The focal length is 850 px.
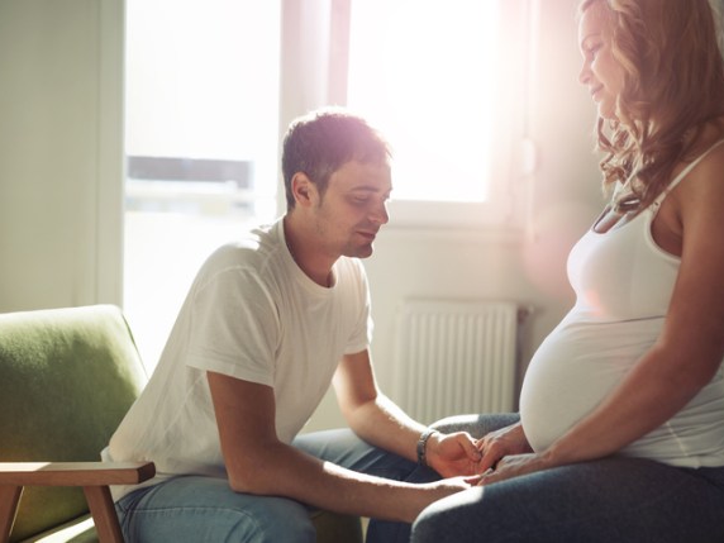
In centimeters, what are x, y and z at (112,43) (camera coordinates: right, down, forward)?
(-81, -74, 275)

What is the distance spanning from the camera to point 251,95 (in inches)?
112

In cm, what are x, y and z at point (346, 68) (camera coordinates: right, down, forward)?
(-5, -67, 281)

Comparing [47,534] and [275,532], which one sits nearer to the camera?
[275,532]

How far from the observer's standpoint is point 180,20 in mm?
2798

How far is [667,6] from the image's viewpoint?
4.20ft

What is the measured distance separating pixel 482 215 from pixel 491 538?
1889 millimetres

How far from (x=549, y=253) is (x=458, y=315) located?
40 centimetres

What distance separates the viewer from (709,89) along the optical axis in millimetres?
1278

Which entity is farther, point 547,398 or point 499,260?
point 499,260

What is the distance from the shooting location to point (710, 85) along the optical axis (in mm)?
1280

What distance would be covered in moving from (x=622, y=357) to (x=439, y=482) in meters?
0.38

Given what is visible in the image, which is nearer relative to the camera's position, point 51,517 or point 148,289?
point 51,517

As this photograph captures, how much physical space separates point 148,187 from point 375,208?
4.56 feet

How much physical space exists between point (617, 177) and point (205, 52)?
1669 millimetres

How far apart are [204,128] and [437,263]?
35.7 inches

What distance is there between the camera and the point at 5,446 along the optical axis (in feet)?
5.36

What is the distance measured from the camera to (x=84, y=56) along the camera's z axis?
276 cm

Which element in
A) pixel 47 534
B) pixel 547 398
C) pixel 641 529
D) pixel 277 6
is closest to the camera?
pixel 641 529

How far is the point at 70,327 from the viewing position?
1.90 meters

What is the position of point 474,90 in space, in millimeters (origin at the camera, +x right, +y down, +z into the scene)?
(391, -631, 2944)

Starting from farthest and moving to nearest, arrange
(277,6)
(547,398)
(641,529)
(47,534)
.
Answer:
(277,6) → (47,534) → (547,398) → (641,529)

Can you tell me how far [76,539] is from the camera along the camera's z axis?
5.21ft
